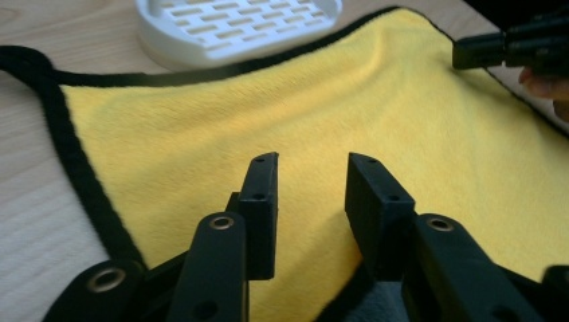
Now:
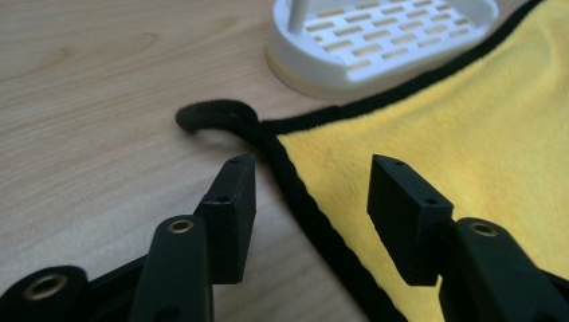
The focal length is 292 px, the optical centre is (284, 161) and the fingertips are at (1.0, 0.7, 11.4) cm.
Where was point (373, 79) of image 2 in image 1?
[232, 58]
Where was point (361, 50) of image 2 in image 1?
[225, 33]
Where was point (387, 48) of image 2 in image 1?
[248, 33]
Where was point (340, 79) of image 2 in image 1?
[199, 57]
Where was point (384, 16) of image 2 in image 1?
[250, 6]
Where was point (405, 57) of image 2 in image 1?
[264, 39]
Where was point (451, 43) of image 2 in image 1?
[306, 30]
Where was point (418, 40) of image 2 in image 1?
[277, 27]
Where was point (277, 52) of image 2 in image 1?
[143, 33]
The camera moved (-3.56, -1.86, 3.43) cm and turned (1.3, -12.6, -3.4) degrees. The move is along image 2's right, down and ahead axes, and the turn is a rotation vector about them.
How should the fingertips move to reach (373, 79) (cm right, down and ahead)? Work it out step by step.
Same point in image 1: (232, 58)
Lens distortion: small
With the camera's turn undone = (232, 58) rotated by (-1.3, 12.6, 3.4) degrees = (303, 66)
Disparity in x = 303 - 373 = -70 px
Pixels from centre = 303 - 284 = 19 px
Depth = (focal length * move right - pixels from centre * move ahead) / disparity = (292 * (-3.56) - 19 * 3.43) / (-70) = (-1039.52 - 65.17) / (-70) = -1104.69 / (-70) = 15.8 cm
Right of the camera = (x - centre x) * depth / focal length = (373 - 284) * 15.8 / 292 = 4.8 cm
Down from the camera = (y - centre y) * depth / focal length = (79 - 161) * 15.8 / 292 = -4.4 cm
Offset = (right, down, depth) - fingertips = (4.8, -4.4, 15.8) - (1.0, 0.7, 11.4) = (3.8, -5.1, 4.4) cm
Between the fingers? no
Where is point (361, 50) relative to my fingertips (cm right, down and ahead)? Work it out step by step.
Same point in image 1: (225, 33)
Lens distortion: small
With the camera's turn undone = (225, 33) rotated by (-1.3, 12.6, 3.4) degrees = (297, 42)
Disparity in x = 297 - 361 = -64 px
Pixels from centre = 297 - 284 = 13 px
Depth = (focal length * move right - pixels from centre * move ahead) / disparity = (292 * (-3.56) - 13 * 3.43) / (-64) = (-1039.52 - 44.59) / (-64) = -1084.11 / (-64) = 16.9 cm
Right of the camera = (x - centre x) * depth / focal length = (361 - 284) * 16.9 / 292 = 4.5 cm
Down from the camera = (y - centre y) * depth / focal length = (50 - 161) * 16.9 / 292 = -6.4 cm
Offset = (right, down, depth) - fingertips = (4.5, -6.4, 16.9) - (1.0, 0.7, 11.4) = (3.5, -7.1, 5.5) cm
Between the fingers? no
